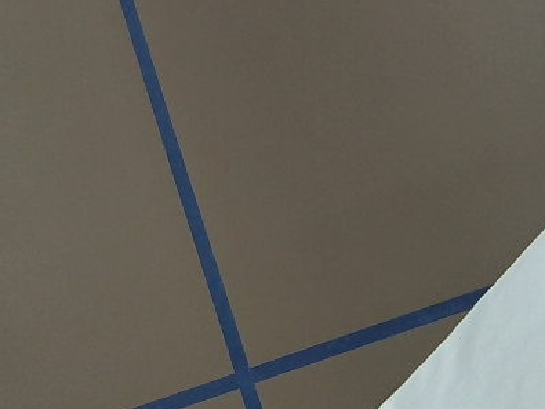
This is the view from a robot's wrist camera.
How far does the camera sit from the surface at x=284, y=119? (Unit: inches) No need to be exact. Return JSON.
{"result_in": 17}
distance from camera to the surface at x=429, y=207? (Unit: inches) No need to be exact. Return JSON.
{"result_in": 16}
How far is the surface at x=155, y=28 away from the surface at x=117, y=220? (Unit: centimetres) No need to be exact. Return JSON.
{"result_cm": 14}
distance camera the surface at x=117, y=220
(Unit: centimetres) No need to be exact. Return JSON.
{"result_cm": 43}
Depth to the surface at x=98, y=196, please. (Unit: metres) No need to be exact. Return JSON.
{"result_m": 0.44}
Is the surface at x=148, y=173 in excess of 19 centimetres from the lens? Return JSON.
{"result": true}
